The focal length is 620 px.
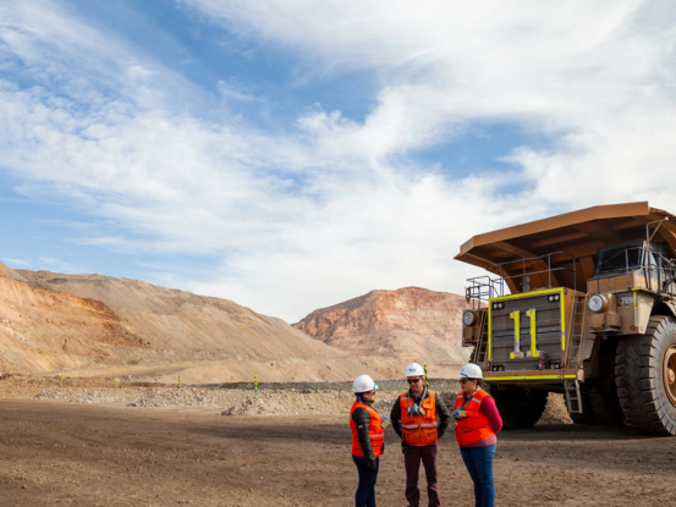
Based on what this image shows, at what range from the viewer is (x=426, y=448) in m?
5.40

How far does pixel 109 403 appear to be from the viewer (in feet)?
86.8

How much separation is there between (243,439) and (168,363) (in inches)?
1965

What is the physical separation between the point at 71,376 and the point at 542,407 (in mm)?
40669

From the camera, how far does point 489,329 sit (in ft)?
38.6

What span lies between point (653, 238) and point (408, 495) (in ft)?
28.0

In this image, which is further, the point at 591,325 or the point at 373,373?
the point at 373,373

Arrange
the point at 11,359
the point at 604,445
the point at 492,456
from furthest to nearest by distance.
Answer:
the point at 11,359, the point at 604,445, the point at 492,456

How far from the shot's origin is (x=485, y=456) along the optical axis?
5.17 m

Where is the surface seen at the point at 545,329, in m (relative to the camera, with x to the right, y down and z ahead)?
(3.67, 1.34, 10.92)

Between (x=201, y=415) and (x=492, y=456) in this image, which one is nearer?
(x=492, y=456)

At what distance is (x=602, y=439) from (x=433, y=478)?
702 centimetres

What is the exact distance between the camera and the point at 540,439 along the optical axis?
11228mm

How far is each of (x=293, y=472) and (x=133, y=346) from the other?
63.4 m

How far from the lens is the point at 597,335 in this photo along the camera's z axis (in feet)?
34.6

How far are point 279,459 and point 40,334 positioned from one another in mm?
57445

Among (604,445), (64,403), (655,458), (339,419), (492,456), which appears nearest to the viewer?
(492,456)

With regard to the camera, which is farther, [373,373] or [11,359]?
[373,373]

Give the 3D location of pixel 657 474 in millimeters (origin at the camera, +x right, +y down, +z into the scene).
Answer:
(3778, 2622, 7320)

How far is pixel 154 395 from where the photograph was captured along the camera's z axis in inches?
992

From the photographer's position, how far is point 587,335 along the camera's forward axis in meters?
10.4

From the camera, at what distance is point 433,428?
5.38 metres

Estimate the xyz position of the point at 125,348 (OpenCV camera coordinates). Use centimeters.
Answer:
(-2264, 1016, 6525)
